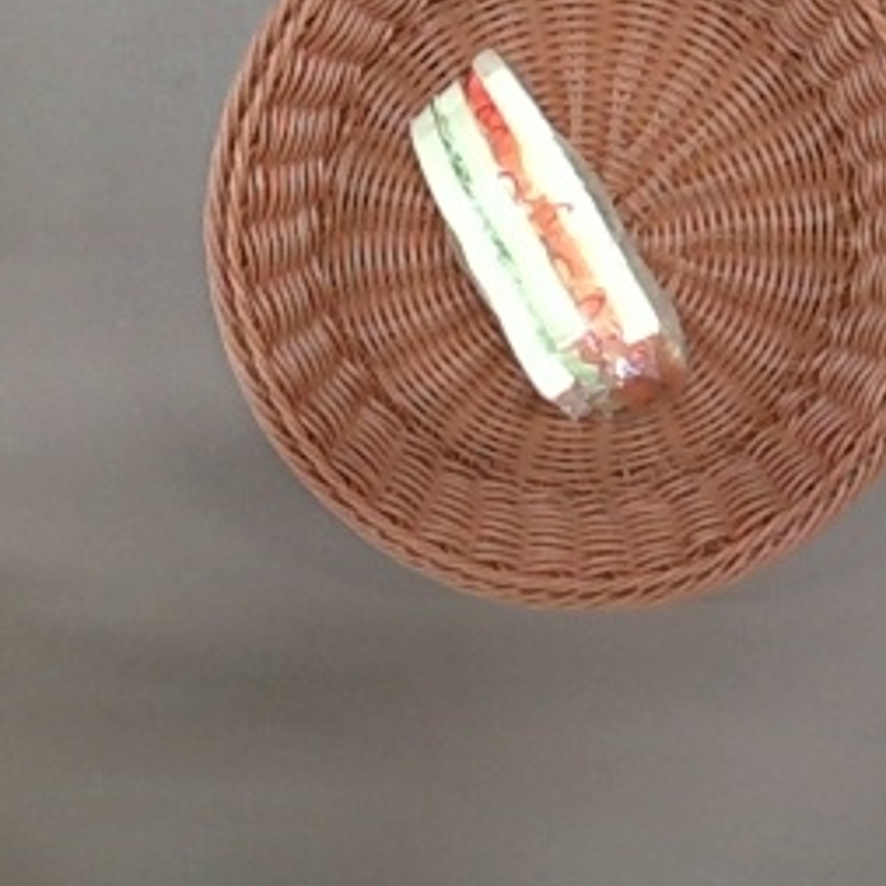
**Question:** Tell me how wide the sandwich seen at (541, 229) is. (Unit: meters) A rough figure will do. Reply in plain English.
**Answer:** The width of the sandwich seen at (541, 229) is 0.05m.

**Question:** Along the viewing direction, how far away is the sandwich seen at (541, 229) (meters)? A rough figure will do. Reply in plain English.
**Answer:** The sandwich seen at (541, 229) appears at a camera distance of 0.48m.

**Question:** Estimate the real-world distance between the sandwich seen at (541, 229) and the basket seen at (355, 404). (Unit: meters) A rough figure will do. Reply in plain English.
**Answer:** In the real scene, the sandwich seen at (541, 229) and the basket seen at (355, 404) are separated by 0.13m, point to point.

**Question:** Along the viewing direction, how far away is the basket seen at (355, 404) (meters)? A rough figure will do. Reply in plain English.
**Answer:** The distance between the lens and the basket seen at (355, 404) is 0.57m.

